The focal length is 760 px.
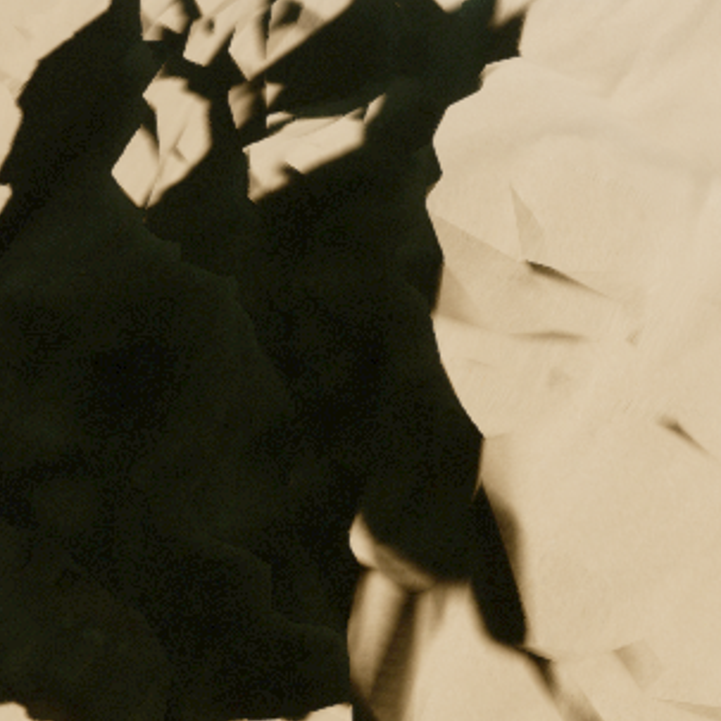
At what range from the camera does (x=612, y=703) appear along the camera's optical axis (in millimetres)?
6162

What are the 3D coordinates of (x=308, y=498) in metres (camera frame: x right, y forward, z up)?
(-0.59, 8.19, -1.38)

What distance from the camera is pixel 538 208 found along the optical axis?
17.1 feet

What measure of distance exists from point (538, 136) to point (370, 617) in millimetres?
4136

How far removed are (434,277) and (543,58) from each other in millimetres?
2624

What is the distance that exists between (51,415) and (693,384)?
51.1ft

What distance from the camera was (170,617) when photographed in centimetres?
1597

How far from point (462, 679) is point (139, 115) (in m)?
15.3

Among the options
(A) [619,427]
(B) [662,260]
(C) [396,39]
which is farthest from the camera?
(C) [396,39]

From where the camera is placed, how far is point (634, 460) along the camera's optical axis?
6.46 meters

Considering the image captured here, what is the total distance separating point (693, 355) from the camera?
6808 millimetres

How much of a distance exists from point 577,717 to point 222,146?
923 centimetres

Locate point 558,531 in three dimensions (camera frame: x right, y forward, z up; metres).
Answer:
(1.39, 6.05, -1.19)

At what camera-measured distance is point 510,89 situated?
18.8 ft

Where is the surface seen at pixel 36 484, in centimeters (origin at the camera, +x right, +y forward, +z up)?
(-772, 1776, -288)

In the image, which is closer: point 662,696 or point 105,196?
point 662,696

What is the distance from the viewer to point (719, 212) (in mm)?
6811

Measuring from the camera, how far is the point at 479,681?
6.23m

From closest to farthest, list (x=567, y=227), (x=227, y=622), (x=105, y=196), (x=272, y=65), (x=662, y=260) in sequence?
(x=567, y=227), (x=662, y=260), (x=272, y=65), (x=227, y=622), (x=105, y=196)

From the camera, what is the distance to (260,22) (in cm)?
1170

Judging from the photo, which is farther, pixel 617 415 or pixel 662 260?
pixel 617 415

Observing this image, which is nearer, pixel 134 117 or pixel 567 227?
pixel 567 227

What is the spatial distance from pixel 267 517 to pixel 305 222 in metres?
3.58
